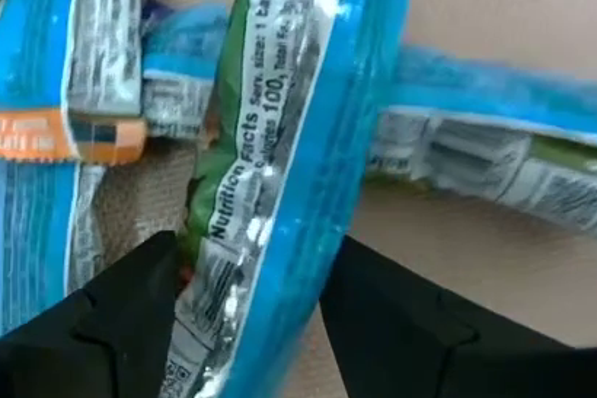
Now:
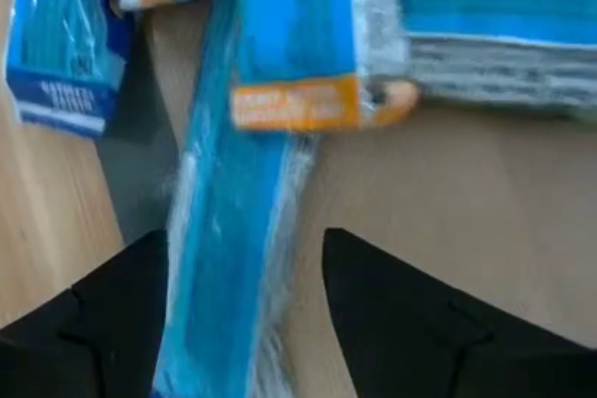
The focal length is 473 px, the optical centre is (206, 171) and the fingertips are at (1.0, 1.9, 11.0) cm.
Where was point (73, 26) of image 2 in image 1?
out of view
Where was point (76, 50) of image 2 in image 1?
out of view
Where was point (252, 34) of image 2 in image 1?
out of view
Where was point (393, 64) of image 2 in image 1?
[118, 102]
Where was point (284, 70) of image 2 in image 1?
[7, 99]
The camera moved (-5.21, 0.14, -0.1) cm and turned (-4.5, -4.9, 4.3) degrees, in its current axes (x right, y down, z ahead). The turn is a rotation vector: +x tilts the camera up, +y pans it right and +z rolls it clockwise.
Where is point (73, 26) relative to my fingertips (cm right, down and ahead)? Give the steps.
Same point in image 1: out of view, so can't triangulate
Depth: about 11.7 cm
Right of the camera = (x - centre x) * depth / focal length = (73 - 206) * 11.7 / 473 = -3.3 cm
Down from the camera = (y - centre y) * depth / focal length = (26 - 171) * 11.7 / 473 = -3.6 cm
Offset = (right, down, depth) - fingertips = (-3.3, -3.6, 11.7) - (1.0, 1.9, 11.0) = (-4.3, -5.5, 0.7) cm
Would the fingertips close on that exact spot? no
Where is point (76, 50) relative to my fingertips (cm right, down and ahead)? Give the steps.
Same point in image 1: out of view, so can't triangulate
Depth: about 11.7 cm
Right of the camera = (x - centre x) * depth / focal length = (76 - 206) * 11.7 / 473 = -3.2 cm
Down from the camera = (y - centre y) * depth / focal length = (50 - 171) * 11.7 / 473 = -3.0 cm
Offset = (right, down, depth) - fingertips = (-3.2, -3.0, 11.7) - (1.0, 1.9, 11.0) = (-4.2, -4.9, 0.7) cm
Would the fingertips close on that exact spot? no
